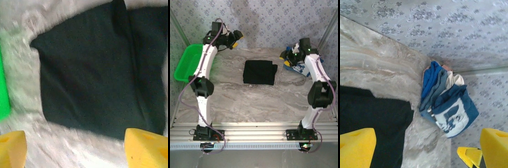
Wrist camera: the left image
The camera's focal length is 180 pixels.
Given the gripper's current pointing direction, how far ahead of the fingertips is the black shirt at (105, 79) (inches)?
About 7 in, forward only.

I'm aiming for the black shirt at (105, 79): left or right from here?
right

